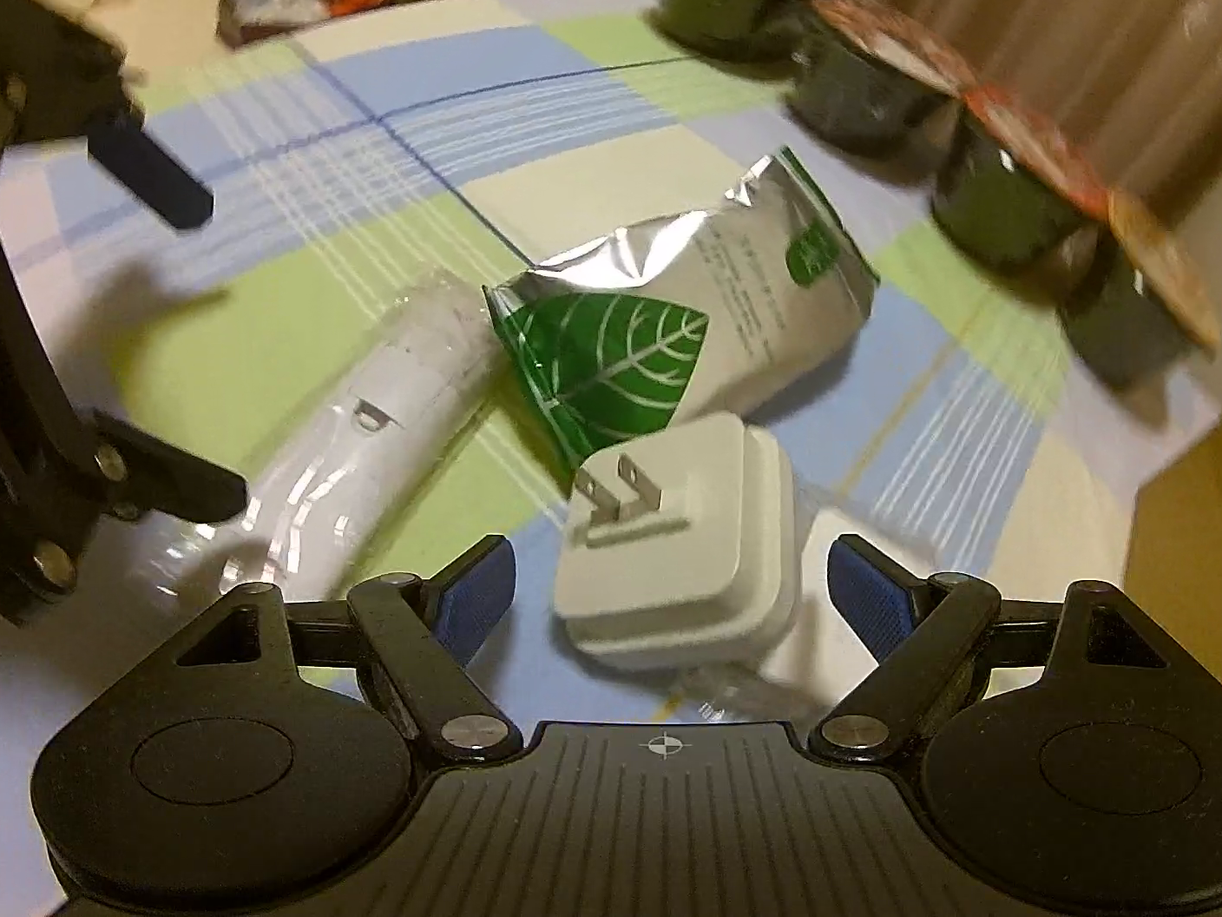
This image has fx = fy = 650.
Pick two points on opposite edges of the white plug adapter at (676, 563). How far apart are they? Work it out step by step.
Physical size ≈ 5.1 cm
Edges: (668, 428), (683, 668)
Apparent size = √((683 − 668)² + (668 − 428)²) = 240 px
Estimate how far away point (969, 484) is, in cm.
23.4
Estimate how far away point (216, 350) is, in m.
0.159
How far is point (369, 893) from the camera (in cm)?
3.5
